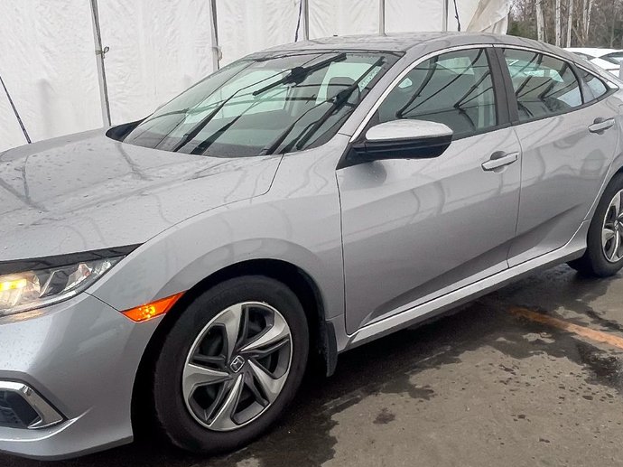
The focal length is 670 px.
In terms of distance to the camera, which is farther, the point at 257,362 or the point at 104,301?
the point at 257,362

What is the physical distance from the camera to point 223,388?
7.98 feet

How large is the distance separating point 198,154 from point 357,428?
1.31 m

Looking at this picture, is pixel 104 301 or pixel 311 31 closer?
pixel 104 301

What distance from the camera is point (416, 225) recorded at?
9.42 ft

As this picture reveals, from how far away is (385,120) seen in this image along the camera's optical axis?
2.91 metres

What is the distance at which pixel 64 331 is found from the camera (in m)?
1.98

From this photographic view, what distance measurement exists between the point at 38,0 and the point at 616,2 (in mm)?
44957

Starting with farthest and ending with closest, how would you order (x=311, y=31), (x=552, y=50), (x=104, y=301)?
1. (x=311, y=31)
2. (x=552, y=50)
3. (x=104, y=301)

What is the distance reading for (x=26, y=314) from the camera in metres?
1.99

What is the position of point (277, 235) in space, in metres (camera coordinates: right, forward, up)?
(-0.12, 2.41, -0.01)

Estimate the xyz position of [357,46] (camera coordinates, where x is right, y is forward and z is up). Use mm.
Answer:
(230, 3395, 946)

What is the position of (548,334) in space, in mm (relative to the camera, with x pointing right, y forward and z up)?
(1233, 3545, -527)

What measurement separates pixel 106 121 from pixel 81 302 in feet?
17.6

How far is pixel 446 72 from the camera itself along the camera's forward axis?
10.7 ft

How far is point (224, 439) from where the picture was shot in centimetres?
246

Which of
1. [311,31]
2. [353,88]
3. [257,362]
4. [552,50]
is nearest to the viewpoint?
[257,362]

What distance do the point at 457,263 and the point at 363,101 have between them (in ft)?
2.87

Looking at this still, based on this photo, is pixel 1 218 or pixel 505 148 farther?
pixel 505 148

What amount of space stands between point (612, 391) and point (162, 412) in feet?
6.43

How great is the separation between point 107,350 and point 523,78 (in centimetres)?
265

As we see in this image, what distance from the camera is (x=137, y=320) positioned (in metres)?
2.10

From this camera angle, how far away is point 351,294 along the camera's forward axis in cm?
270
